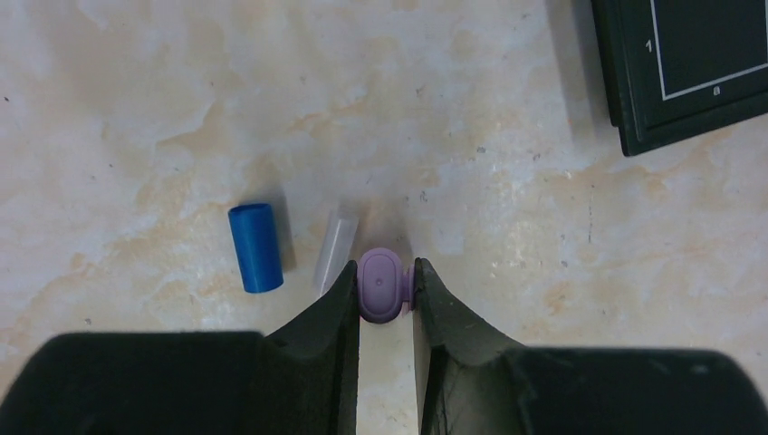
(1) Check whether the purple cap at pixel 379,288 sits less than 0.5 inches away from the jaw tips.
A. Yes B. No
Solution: B. No
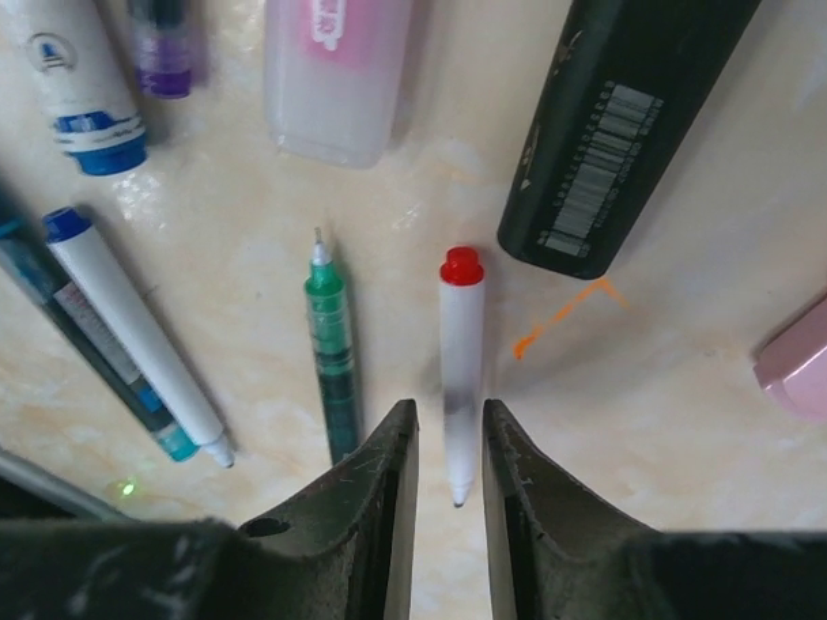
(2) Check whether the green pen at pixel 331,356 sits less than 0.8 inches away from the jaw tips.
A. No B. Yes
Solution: A. No
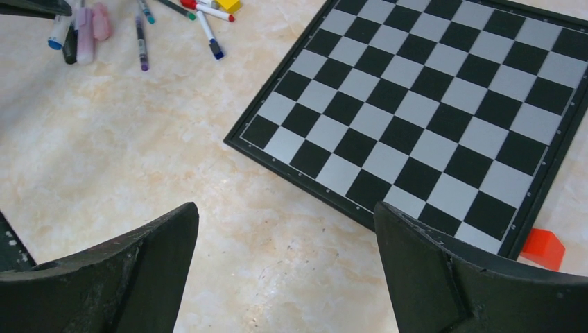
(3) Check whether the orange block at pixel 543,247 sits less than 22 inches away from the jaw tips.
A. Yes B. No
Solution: A. Yes
